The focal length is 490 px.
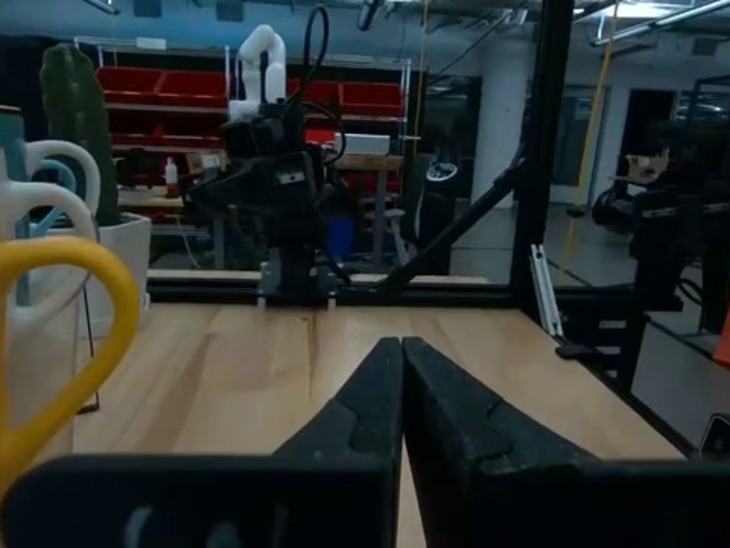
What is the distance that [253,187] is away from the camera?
0.569 metres

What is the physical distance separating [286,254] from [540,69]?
464 millimetres

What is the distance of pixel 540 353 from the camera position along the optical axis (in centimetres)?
63.5

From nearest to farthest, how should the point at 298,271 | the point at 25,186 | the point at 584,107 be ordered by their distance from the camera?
the point at 25,186
the point at 298,271
the point at 584,107

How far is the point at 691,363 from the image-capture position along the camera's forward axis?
2666 mm

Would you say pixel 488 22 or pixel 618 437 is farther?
pixel 488 22

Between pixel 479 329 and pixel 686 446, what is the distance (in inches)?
11.89

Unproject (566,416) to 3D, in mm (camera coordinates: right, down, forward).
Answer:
(202, 143, 492)

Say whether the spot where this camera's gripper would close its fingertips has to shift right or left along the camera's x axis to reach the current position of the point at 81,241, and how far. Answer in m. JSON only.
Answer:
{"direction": "left", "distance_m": 0.083}

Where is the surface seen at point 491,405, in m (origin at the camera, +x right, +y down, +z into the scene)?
(0.019, 0.020, 0.073)

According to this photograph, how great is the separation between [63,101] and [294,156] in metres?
0.283

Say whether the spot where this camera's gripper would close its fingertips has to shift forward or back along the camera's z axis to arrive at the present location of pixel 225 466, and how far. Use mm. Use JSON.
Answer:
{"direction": "back", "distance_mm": 75}

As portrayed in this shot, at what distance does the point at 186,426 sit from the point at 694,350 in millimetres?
3186

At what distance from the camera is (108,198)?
0.621m

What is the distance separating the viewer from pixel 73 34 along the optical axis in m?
4.197

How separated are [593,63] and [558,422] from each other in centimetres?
508.3

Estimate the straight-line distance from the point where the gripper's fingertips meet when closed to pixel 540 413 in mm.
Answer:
434

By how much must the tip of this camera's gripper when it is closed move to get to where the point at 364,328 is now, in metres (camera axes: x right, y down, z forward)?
(-0.011, 0.055, 0.581)

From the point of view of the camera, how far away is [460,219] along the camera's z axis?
76.4cm

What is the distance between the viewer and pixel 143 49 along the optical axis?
4125mm

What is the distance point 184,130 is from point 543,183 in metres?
3.649

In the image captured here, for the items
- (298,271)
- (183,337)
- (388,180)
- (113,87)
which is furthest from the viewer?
(113,87)

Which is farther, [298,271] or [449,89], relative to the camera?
[449,89]

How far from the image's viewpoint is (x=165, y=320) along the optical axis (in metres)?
0.678

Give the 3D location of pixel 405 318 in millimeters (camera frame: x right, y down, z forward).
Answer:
(60, 67, 733)

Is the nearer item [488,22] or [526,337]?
[526,337]

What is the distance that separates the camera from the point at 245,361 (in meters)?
0.570
